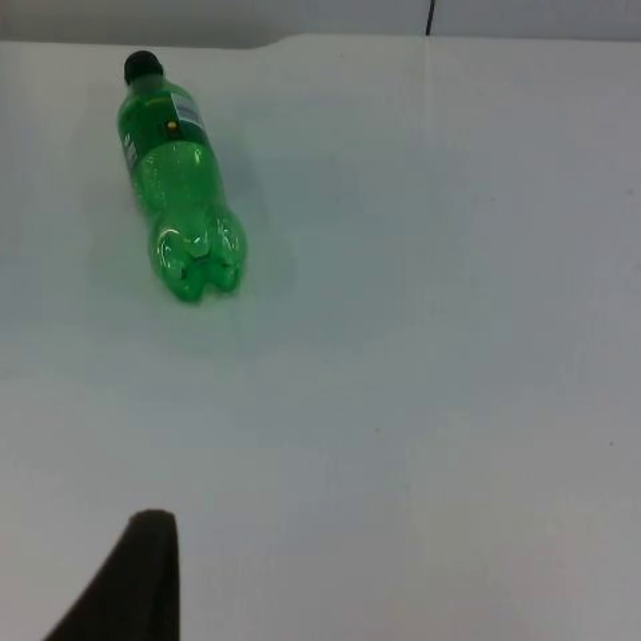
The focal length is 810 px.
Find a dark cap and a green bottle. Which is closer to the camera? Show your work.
Dark cap: pixel (140, 63), depth ≈ 63.7 cm
Green bottle: pixel (196, 241), depth ≈ 48.7 cm
Compare the depths: 48.7 < 63.7
Closer: green bottle
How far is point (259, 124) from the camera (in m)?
0.638
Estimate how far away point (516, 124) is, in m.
0.622
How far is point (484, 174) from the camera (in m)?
0.587
